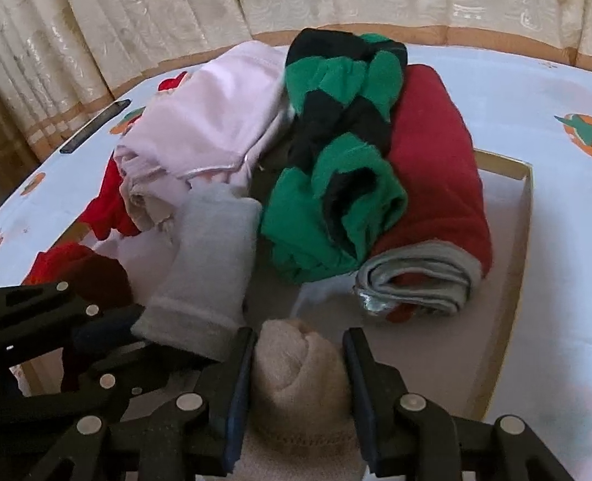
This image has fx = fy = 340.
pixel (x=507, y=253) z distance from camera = 6.0in
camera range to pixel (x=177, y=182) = 5.8in
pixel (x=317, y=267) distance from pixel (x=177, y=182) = 2.9in
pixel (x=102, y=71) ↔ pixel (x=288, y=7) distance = 20.7in
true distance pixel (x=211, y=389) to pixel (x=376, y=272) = 3.1in
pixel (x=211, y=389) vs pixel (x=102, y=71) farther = pixel (x=102, y=71)
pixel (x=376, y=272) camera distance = 5.2in
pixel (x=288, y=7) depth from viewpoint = 17.1in
